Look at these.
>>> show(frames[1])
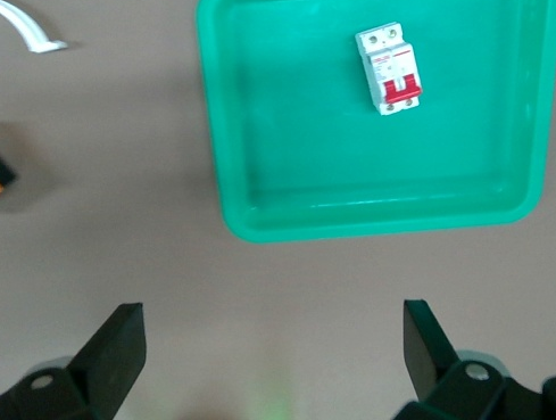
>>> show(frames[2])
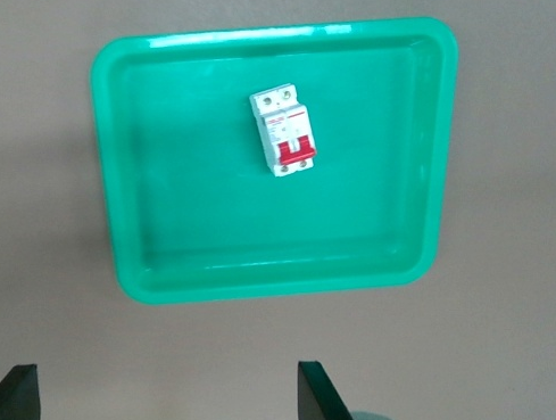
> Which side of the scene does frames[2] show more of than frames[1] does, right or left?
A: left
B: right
B
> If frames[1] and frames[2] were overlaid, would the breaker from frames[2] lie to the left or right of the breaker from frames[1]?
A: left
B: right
A
